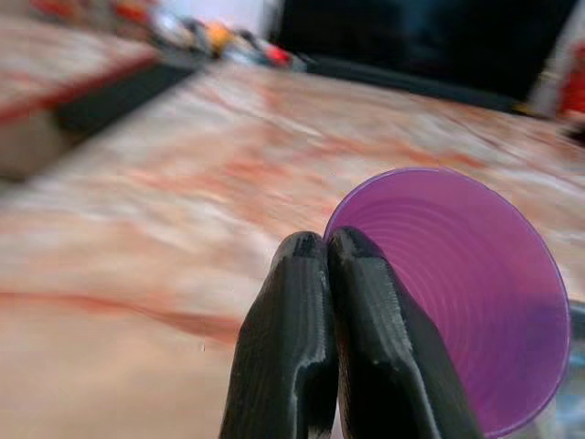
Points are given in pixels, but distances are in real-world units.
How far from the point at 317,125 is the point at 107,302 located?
42.0 cm

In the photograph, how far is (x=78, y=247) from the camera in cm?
25.9

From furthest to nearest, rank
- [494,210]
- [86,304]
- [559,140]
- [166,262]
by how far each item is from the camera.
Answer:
[559,140] → [166,262] → [86,304] → [494,210]

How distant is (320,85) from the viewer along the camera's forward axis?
87.0 cm

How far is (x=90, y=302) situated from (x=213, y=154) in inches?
9.37

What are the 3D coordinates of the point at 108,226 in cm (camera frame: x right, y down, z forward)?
(-14.3, 0.5, 28.5)

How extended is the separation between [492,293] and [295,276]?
91 mm

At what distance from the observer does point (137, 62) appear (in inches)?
32.35

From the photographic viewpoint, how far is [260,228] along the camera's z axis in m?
0.313

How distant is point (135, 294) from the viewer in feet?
0.758

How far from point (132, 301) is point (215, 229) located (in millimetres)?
93

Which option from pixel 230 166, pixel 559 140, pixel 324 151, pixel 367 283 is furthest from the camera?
pixel 559 140

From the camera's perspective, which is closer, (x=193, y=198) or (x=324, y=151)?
(x=193, y=198)

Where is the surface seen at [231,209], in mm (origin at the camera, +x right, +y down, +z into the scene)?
(-56, -9, 330)

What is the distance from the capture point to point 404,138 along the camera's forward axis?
0.587m

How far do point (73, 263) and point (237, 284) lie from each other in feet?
0.356

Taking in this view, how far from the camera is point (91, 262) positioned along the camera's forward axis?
0.820 ft

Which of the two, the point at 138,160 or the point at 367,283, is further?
the point at 138,160

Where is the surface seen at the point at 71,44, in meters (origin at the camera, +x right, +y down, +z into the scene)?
(-0.513, -0.403, 0.851)

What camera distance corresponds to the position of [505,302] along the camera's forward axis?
124mm

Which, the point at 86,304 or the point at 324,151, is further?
the point at 324,151

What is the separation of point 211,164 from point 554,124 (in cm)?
89.1

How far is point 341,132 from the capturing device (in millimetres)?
559
